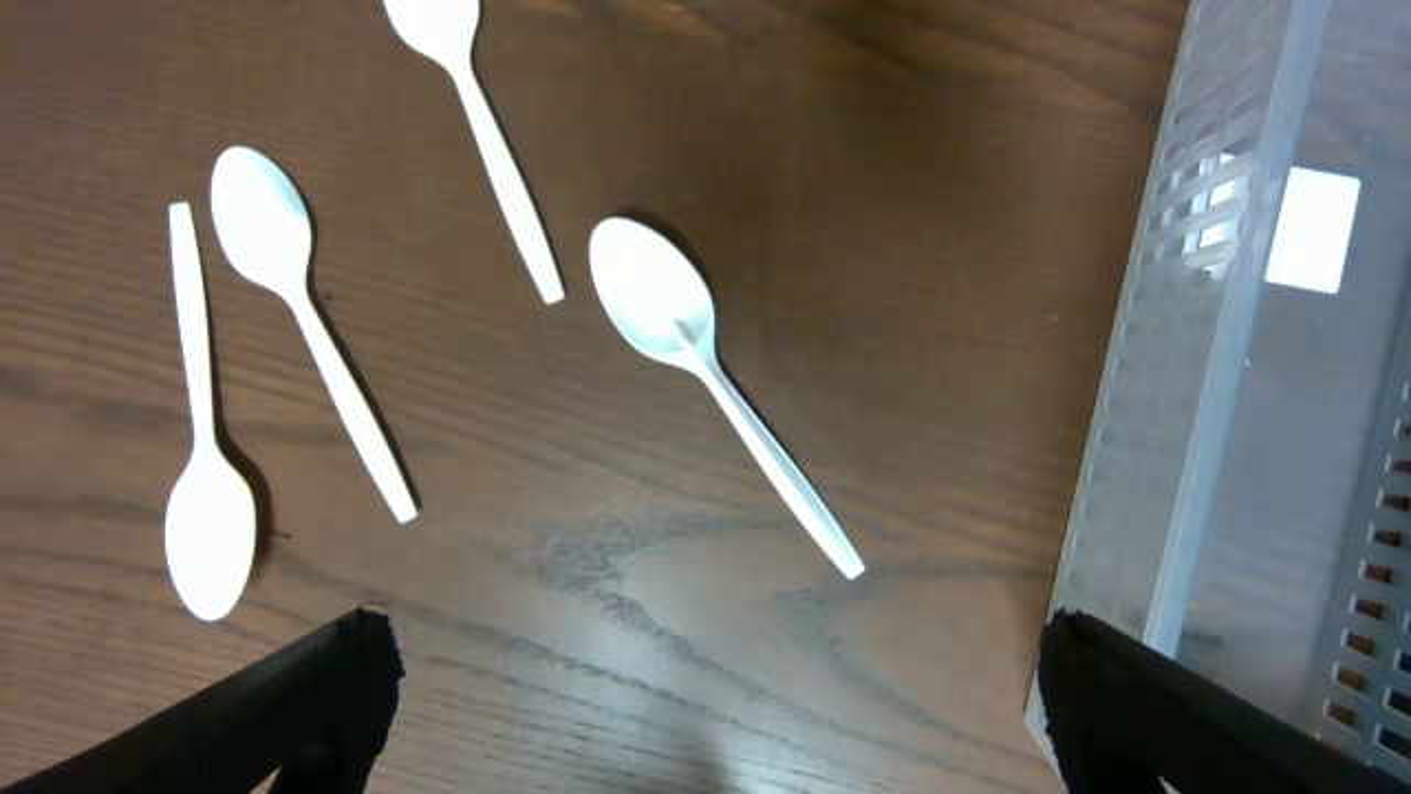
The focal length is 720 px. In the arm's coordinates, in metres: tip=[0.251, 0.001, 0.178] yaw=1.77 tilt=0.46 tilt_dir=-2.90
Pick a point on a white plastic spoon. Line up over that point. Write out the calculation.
White plastic spoon: at (212, 503)
Where the gripper would land: (718, 485)
Error right in the image ≈ -0.203 m
Error up in the image ≈ -0.010 m
Image right, in the arm's axes = (cos(yaw), sin(yaw)) = (cos(1.77), sin(1.77)) = (-0.198, 0.980)
Image up, in the arm's axes = (-sin(yaw), cos(yaw)) = (-0.980, -0.198)
Move = error right * image right + error up * image up = -0.203 * (-0.198, 0.980) + (-0.010) * (-0.980, -0.198) = (0.050, -0.197) m
Goal = tip + move = (0.251, 0.001) + (0.050, -0.197) = (0.301, -0.196) m
Distance to move = sqrt(0.050^2 + (-0.197)^2) = 0.203 m
Already lined up (within 0.02 m)? 0.203 >= 0.02, so no
